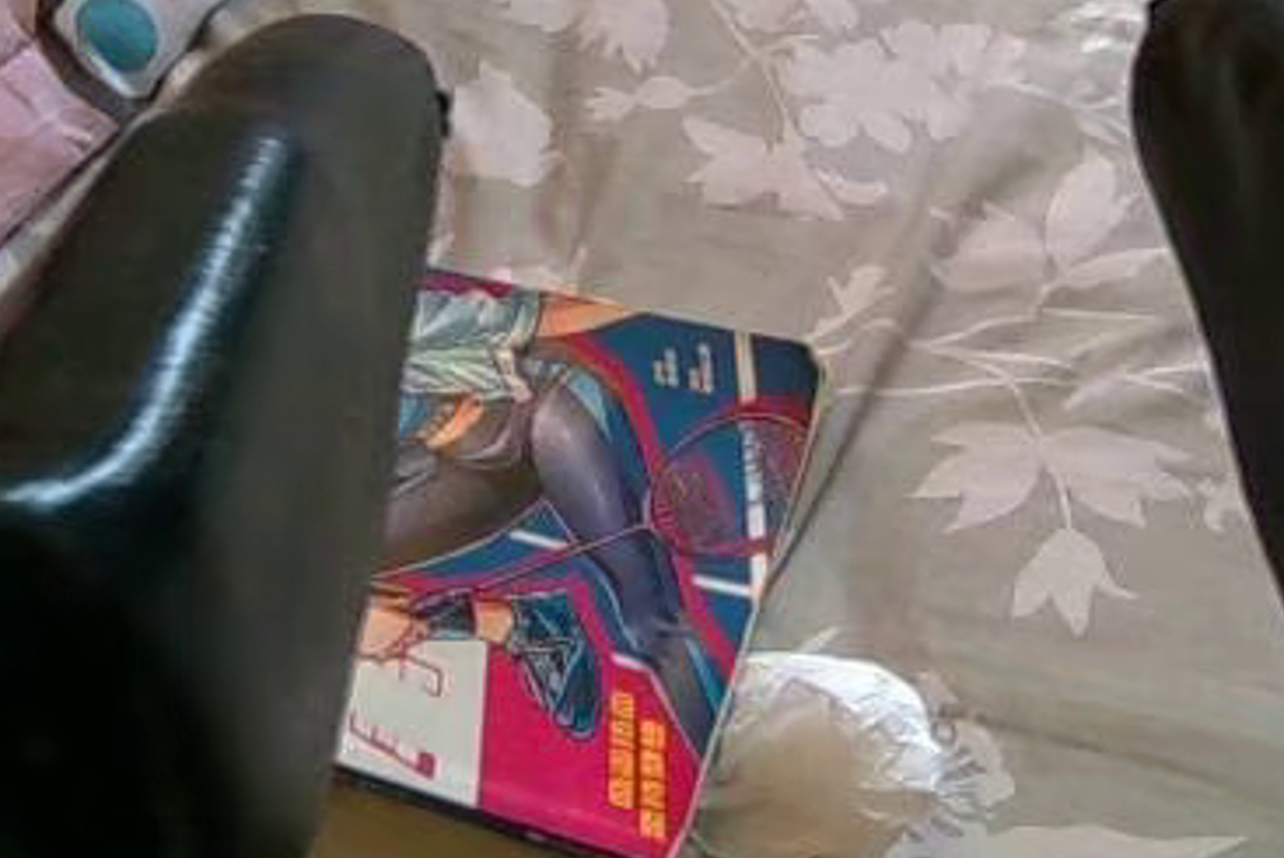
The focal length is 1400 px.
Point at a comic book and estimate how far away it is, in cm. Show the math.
Location: (600, 460)
Opposite edges: (516, 826), (625, 313)
Apparent size = √((625 - 516)² + (826 - 313)²) = 524 px
Actual size ≈ 15.1 cm
Distance from the camera = focal length · actual size / apparent size = 1400 · 15.1 / 524 = 40.3 cm
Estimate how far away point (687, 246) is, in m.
0.465
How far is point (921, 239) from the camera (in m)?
0.469
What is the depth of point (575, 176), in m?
0.481
